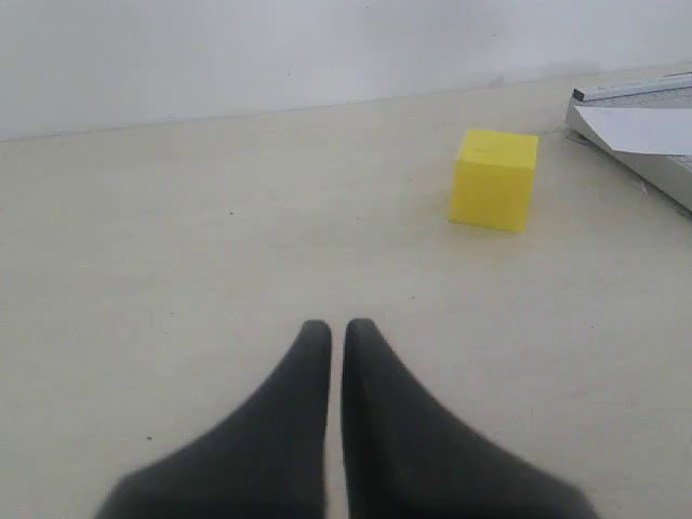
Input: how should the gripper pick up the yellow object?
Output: close gently on two opposite sides
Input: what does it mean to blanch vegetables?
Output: boil briefly, then chill in ice water
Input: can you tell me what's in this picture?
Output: a yellow cube sits on a pale, lightly speckled surface near a grey object with a white sheet on it, with two dark gripper fingers in the foreground.
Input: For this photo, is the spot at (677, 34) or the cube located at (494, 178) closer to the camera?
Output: The cube located at (494, 178)
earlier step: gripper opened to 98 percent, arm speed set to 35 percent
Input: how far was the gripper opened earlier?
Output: 98 percent
